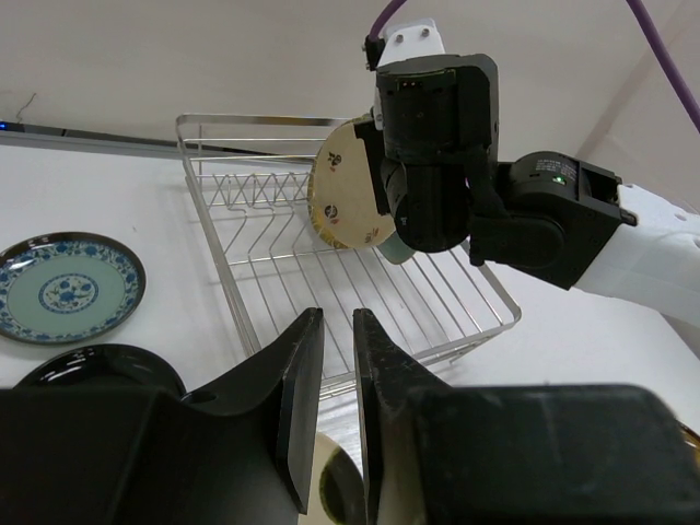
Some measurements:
How should I move, left or right, to get my gripper in line with the black plate near <103, 365>?
Answer:
Left.
Whether the blue-patterned plate near <71, 284> is to the gripper's right. (yes/no)
Answer:
No.
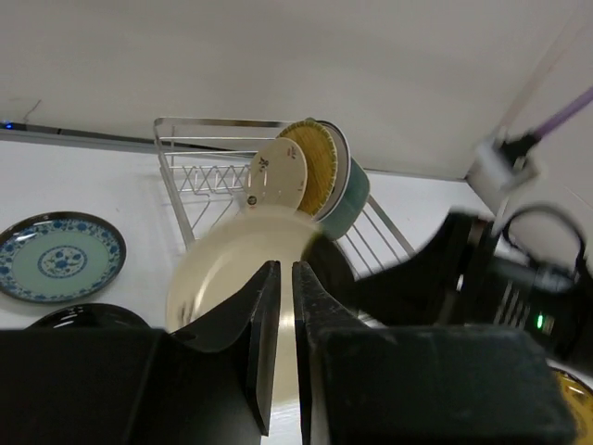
How should I move, left or right, to get my gripper in line with the blue-patterned plate near <60, 257>?
Answer:
Left.
Whether the cream plate near <276, 183> is to the gripper's right. (yes/no)
Answer:
No.
